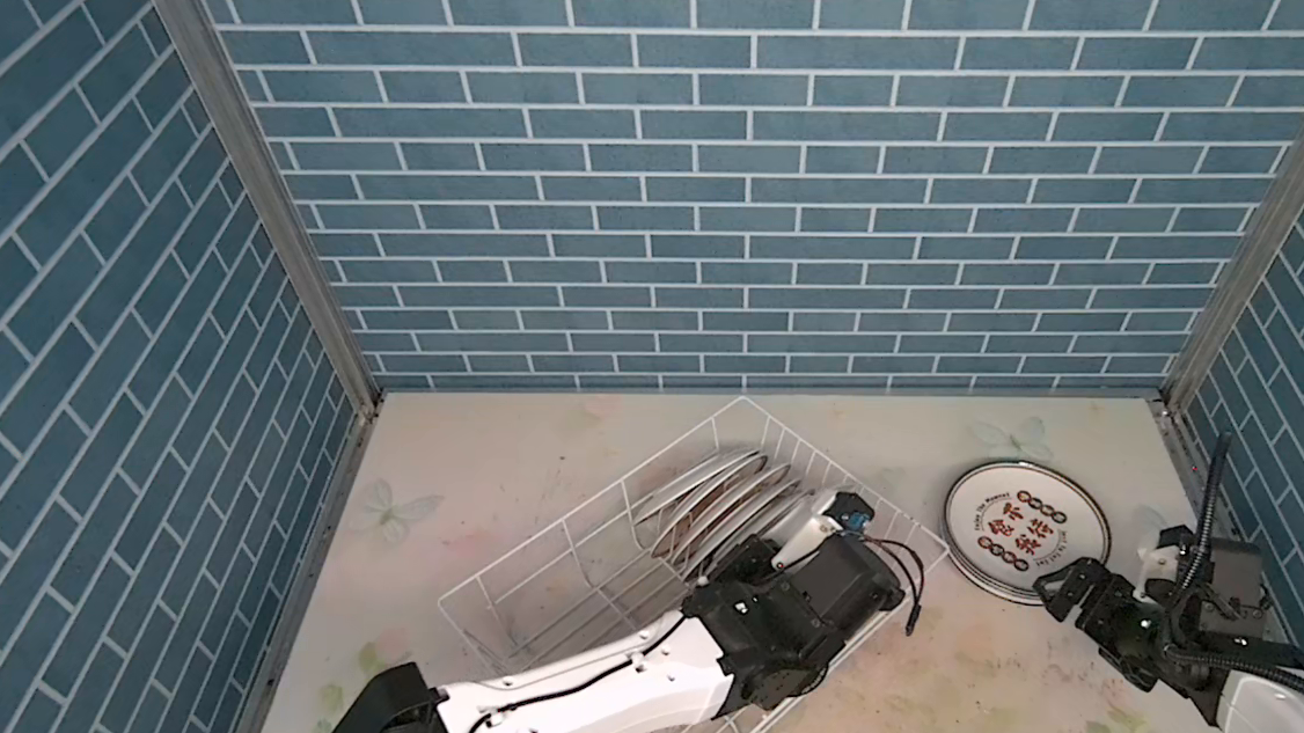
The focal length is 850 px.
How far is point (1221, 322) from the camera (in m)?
1.16
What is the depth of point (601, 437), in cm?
119.4
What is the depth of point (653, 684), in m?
0.52
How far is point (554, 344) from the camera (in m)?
1.21
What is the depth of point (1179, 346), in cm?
121.9
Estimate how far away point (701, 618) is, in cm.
57.4
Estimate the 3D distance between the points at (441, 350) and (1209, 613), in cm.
100.7
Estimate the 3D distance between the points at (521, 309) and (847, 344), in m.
0.46
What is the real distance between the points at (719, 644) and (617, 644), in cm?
6.8
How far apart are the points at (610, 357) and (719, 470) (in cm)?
36.8
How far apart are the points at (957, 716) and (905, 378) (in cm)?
52.3
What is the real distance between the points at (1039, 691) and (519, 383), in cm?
82.2
